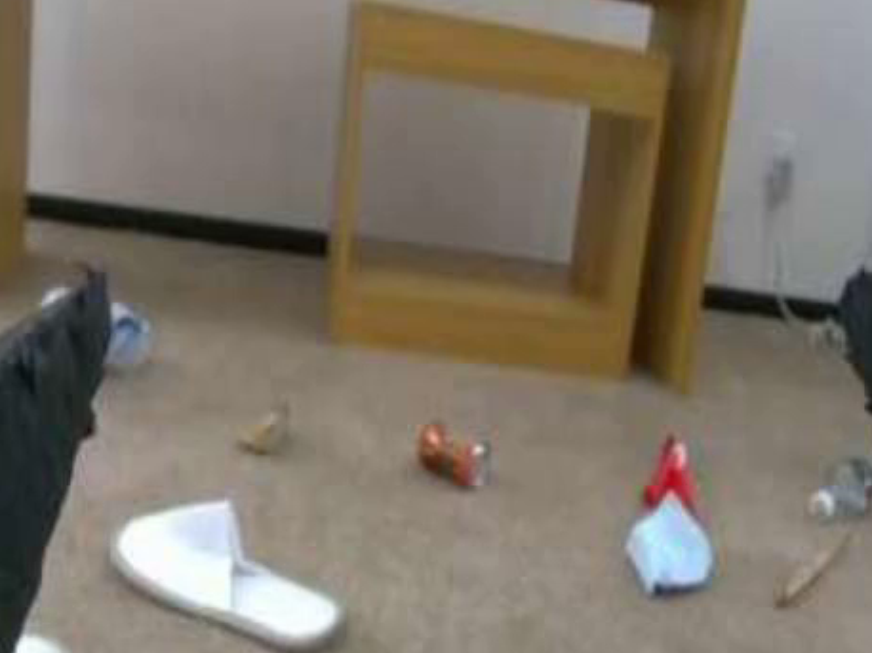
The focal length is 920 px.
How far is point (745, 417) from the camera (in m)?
1.72
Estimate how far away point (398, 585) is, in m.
1.04
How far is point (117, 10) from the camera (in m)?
2.12
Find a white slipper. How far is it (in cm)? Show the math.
Location: (181, 553)
Edges: (141, 516), (328, 641)
Size in pixels = sqrt((328 - 141)^2 + (641 - 516)^2) = 225 px
Real size: about 24.2 cm
Distance = focal length * real size / size in pixels = 920 * 24.2 / 225 = 99.0 cm
